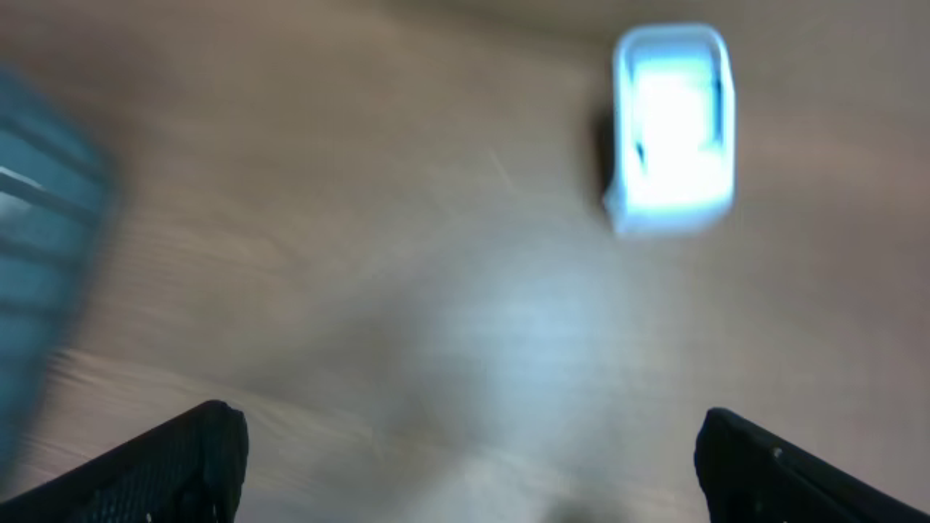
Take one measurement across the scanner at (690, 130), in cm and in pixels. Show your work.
Actual span ≈ 9.6 cm
Endpoints: (613, 130), (736, 130)
Span in the image = 736 - 613 = 123 px
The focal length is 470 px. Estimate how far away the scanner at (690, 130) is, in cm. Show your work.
Distance = focal length * actual span / span in the image = 470 * 9.6 / 123 = 36.7 cm
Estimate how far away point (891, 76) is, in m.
0.453
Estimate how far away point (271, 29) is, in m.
0.438
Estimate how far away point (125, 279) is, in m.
0.387
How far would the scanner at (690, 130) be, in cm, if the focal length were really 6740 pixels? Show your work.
Distance = focal length * actual span / span in the image = 6740 * 9.6 / 123 = 526.0 cm
